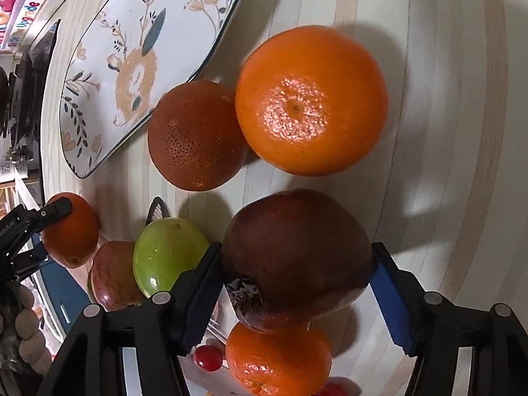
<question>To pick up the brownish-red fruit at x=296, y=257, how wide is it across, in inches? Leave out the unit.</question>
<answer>2.2</answer>
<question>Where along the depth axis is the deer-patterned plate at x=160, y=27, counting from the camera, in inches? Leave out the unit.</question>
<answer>5.9</answer>
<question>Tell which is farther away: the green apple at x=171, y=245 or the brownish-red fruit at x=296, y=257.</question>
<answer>green apple</answer>
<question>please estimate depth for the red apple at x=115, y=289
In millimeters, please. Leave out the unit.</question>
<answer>139</answer>
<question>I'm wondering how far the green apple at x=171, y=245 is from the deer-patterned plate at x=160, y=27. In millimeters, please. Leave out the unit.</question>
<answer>158</answer>
